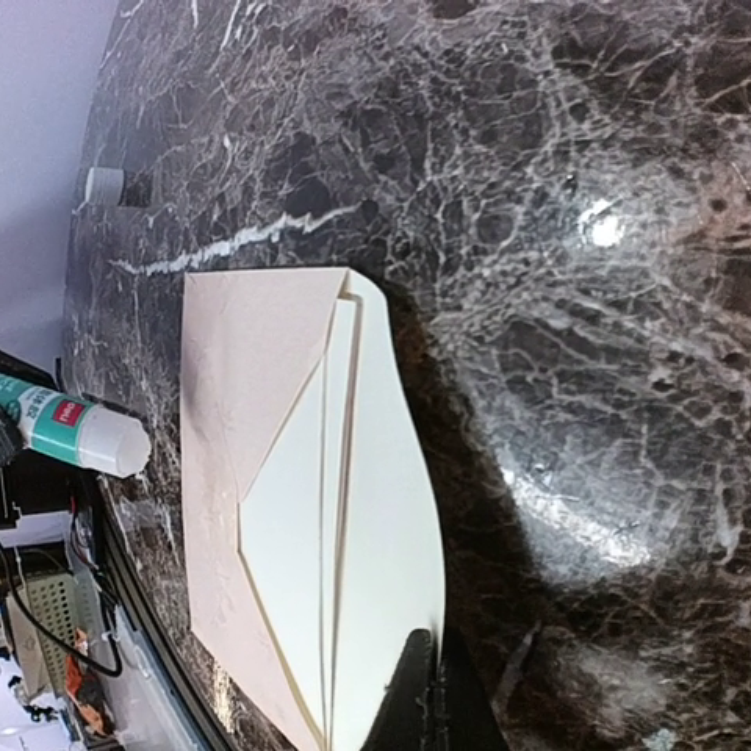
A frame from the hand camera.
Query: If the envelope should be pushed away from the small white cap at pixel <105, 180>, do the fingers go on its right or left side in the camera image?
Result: left
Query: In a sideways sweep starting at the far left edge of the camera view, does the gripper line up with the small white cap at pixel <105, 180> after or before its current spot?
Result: before
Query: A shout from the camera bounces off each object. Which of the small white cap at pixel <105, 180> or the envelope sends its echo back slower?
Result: the small white cap
